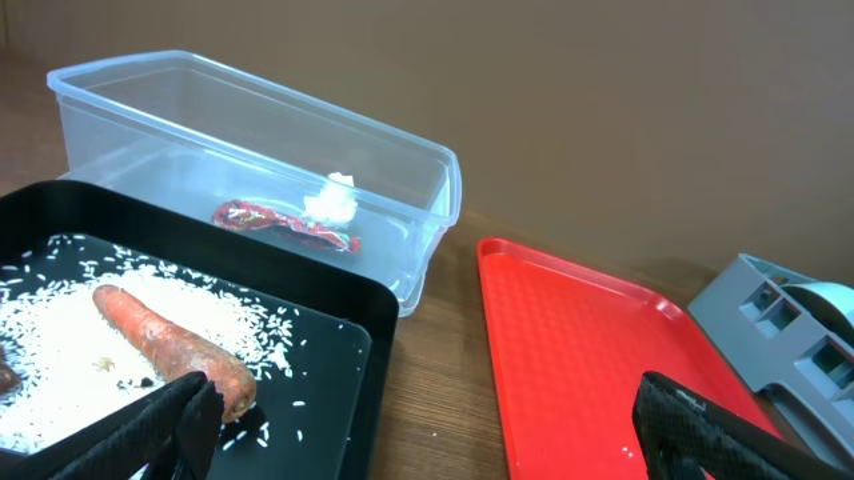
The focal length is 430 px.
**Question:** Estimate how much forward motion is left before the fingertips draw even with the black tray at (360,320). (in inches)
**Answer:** Estimated 8.5 inches.

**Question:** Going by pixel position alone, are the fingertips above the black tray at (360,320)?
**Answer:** No.

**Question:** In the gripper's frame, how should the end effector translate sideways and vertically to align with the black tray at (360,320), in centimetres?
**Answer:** The gripper should go 5.3 centimetres left and 14.0 centimetres down.

